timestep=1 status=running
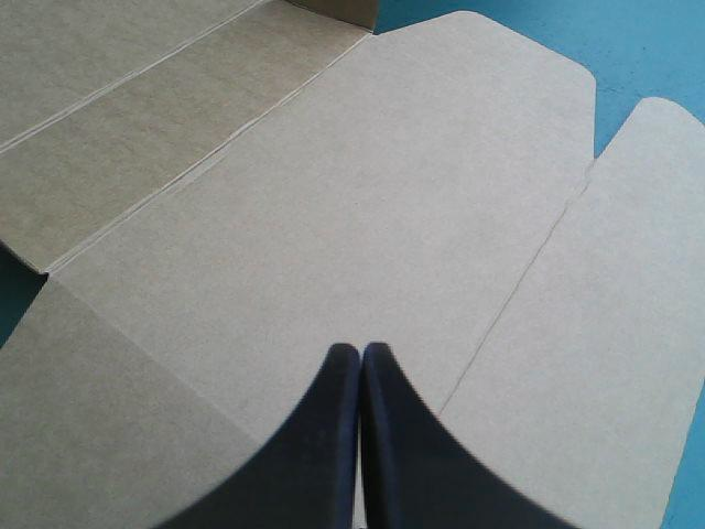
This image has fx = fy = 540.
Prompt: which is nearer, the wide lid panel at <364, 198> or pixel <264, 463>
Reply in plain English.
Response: Pixel <264, 463> is closest.

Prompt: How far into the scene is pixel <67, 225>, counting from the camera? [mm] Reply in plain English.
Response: Estimated at 288 mm.

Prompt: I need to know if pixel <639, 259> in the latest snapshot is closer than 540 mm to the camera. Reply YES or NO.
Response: YES

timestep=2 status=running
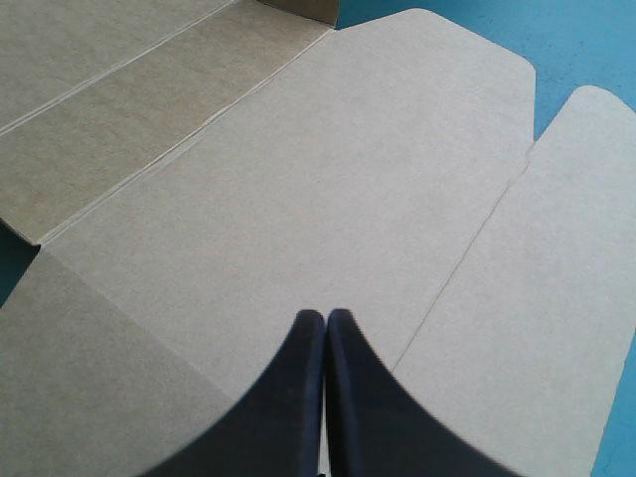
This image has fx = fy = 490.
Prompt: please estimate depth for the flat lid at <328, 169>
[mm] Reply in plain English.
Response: 327 mm, roughly.

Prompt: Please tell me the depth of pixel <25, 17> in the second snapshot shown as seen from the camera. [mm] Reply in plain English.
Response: Around 394 mm.

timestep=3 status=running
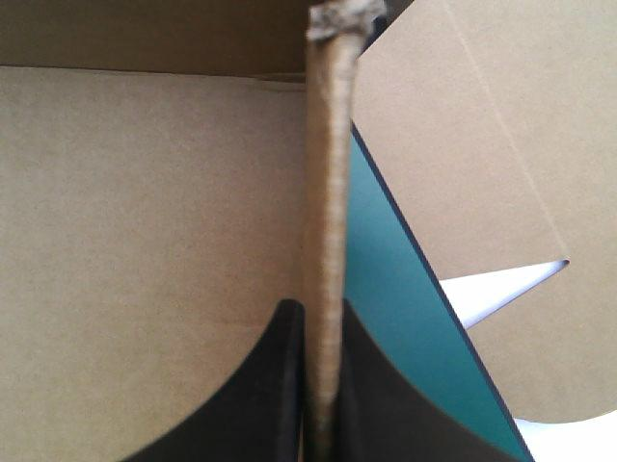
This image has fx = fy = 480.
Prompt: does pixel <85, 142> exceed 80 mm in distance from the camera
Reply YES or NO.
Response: YES

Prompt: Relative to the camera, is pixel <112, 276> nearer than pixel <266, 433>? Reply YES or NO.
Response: NO

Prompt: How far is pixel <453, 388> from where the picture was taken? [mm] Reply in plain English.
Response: Depth: 209 mm.

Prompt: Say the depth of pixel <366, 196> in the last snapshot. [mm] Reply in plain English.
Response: It's roughly 204 mm from the lens.

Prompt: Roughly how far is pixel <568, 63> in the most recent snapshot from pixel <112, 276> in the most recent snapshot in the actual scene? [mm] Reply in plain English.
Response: About 268 mm, straight-line.

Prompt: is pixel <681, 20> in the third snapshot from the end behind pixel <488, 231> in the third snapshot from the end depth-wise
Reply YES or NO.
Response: YES

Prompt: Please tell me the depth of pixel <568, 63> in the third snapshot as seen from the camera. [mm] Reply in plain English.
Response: Pixel <568, 63> in the third snapshot sits about 277 mm away.

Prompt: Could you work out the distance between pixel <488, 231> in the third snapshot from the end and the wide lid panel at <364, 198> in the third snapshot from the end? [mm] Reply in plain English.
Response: roughly 75 mm

